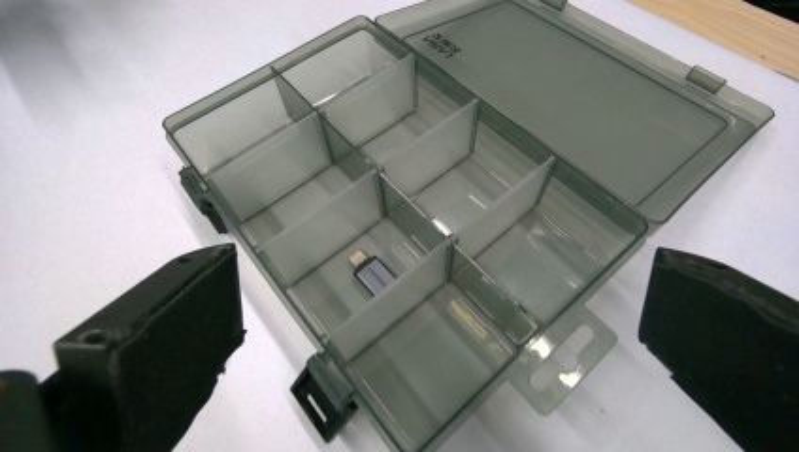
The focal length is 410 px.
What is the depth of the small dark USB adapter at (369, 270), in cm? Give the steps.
Actual size ~ 1.5 cm
Edges: (358, 280), (381, 260)
Size in the image = sqrt((381 - 358)**2 + (280 - 260)**2) = 30 px
Distance from the camera = focal length * actual size / size in the image = 410 * 1.5 / 30 = 20.5 cm
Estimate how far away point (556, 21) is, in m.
0.285
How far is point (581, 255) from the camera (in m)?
0.202
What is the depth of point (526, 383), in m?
0.142
